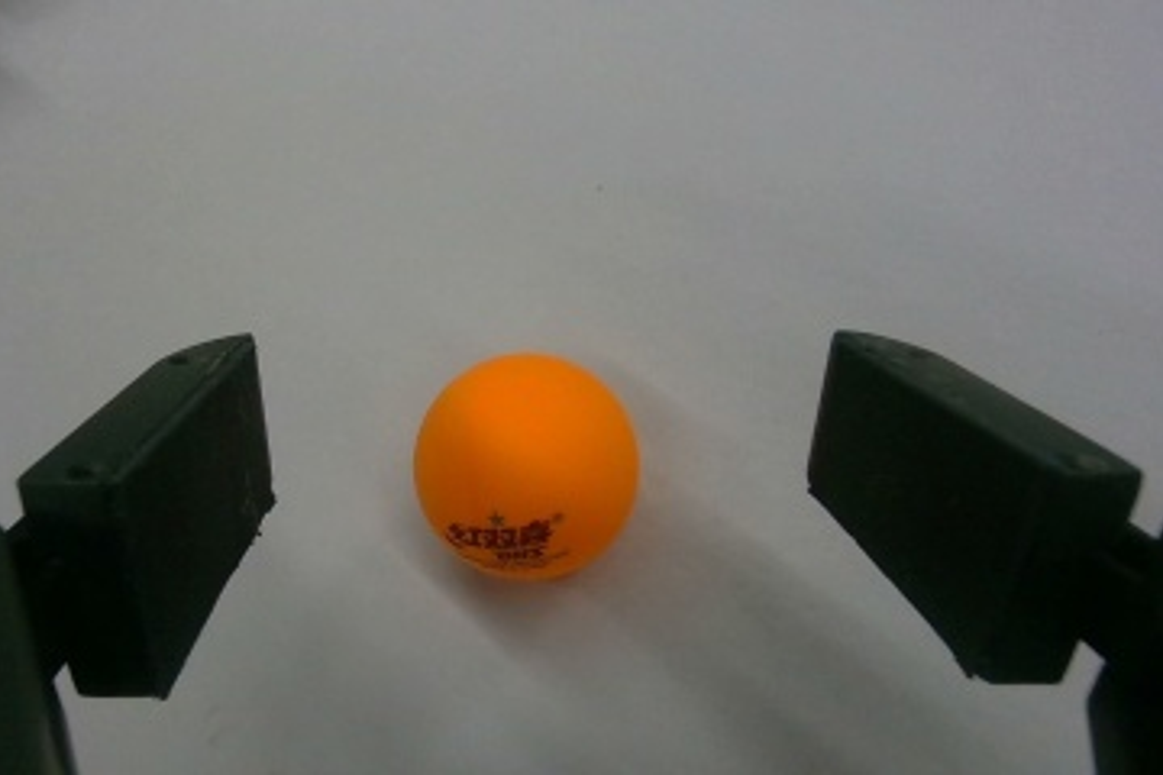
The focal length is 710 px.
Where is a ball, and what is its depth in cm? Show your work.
Location: (528, 447)
Edges: (415, 466), (638, 466)
Span in the image = 638 - 415 = 223 px
Real span ≈ 3.7 cm
Depth = focal length × real span / span in the image = 710 × 3.7 / 223 = 11.8 cm
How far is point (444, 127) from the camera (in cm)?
20.4
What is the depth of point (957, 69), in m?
0.175
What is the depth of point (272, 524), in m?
0.151
